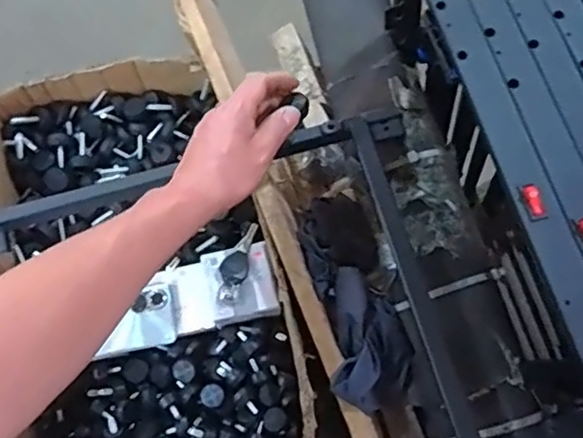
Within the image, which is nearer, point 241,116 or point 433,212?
point 241,116

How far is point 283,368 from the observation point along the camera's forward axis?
707mm

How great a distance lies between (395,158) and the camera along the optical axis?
25.91 inches

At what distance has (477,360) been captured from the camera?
1.916 feet

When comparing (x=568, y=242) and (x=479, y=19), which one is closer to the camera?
(x=568, y=242)

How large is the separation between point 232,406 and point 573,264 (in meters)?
0.433

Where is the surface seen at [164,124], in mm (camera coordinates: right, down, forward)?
(-174, -130, 798)

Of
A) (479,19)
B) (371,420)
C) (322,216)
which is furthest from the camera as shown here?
(322,216)

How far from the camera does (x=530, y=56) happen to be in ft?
1.581

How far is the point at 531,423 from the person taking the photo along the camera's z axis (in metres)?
0.572

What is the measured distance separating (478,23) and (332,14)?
0.290 meters

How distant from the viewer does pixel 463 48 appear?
48.2 centimetres

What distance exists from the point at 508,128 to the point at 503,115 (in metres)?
0.012

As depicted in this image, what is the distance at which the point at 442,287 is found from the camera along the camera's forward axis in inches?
23.93

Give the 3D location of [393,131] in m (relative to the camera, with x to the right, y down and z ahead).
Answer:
(0.110, -0.094, 0.629)

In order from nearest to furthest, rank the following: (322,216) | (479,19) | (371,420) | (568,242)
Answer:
(568,242), (479,19), (371,420), (322,216)

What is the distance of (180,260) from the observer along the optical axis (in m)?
0.739

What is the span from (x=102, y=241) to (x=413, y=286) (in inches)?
12.54

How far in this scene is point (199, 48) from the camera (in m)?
0.714

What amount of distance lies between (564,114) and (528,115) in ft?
0.100

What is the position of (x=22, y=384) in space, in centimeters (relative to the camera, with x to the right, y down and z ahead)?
(-17.5, 10.7, 37.9)

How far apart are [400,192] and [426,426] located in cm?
24.8

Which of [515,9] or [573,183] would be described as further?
[515,9]
